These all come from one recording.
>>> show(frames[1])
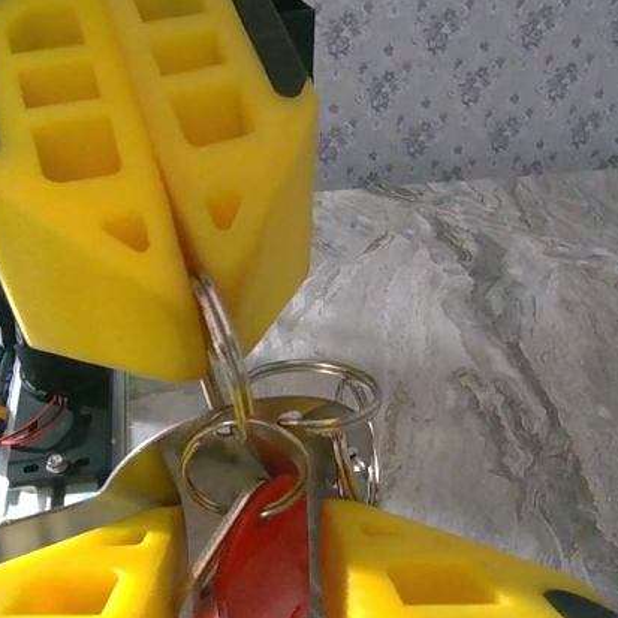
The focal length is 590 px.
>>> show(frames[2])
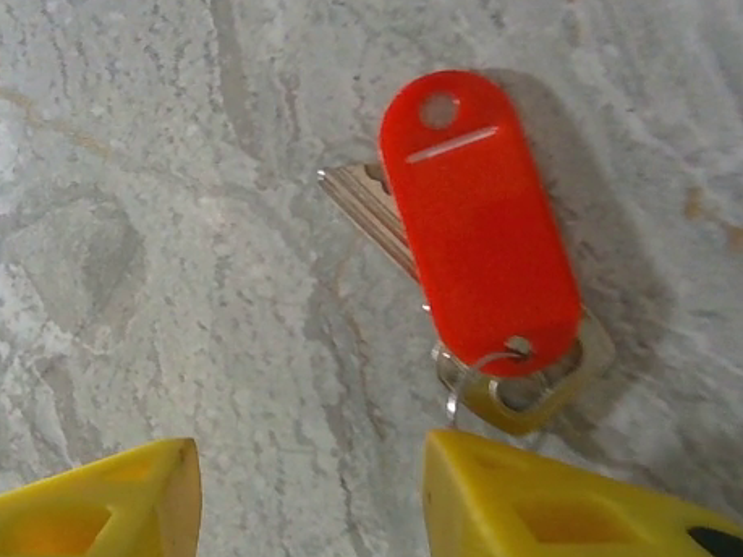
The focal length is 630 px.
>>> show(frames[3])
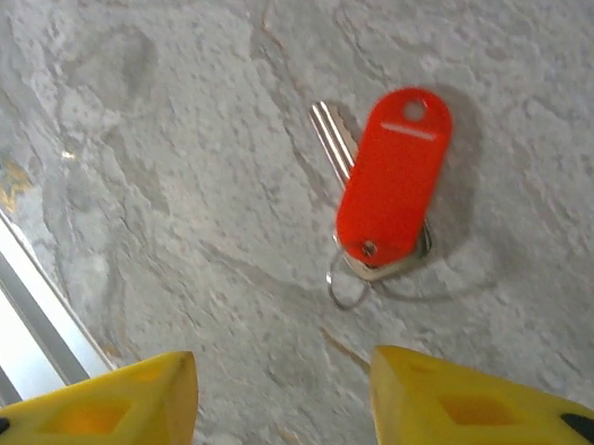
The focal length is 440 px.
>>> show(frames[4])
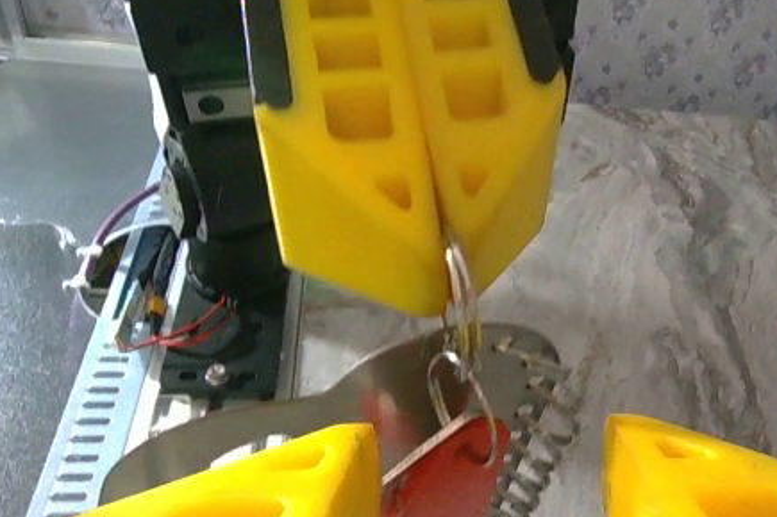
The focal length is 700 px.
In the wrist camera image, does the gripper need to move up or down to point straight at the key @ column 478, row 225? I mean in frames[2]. Up.
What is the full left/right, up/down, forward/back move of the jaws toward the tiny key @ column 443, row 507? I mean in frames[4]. Left: 0.008 m, down: 0.023 m, forward: 0.011 m.
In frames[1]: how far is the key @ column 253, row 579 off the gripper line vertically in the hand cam Down: 0.004 m.
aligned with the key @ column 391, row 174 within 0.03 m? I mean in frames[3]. Nope.
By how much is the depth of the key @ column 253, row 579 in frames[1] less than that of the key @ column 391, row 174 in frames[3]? 0.026 m.
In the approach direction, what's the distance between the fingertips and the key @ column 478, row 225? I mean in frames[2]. 0.017 m.
